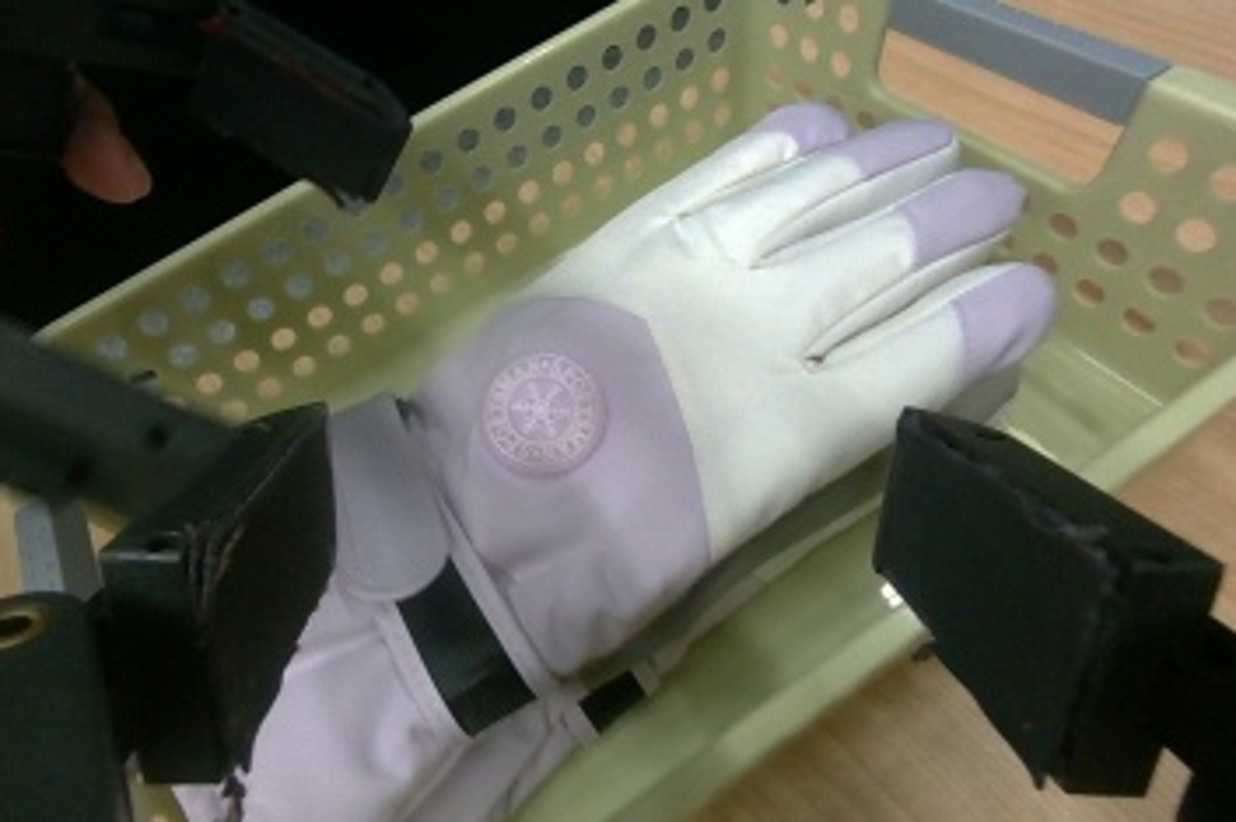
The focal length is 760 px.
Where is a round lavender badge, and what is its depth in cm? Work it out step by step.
Pixel: (544, 414)
Edge pixels: (484, 414), (603, 414)
Size in the image = 603 - 484 = 119 px
True size: about 2.8 cm
Depth = focal length * true size / size in the image = 760 * 2.8 / 119 = 17.9 cm
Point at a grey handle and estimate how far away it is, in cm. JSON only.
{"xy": [1024, 50], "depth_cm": 20.5}
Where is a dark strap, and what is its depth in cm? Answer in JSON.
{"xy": [446, 648], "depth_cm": 15.8}
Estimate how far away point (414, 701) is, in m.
0.155
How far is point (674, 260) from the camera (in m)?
0.190
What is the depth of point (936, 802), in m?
0.180
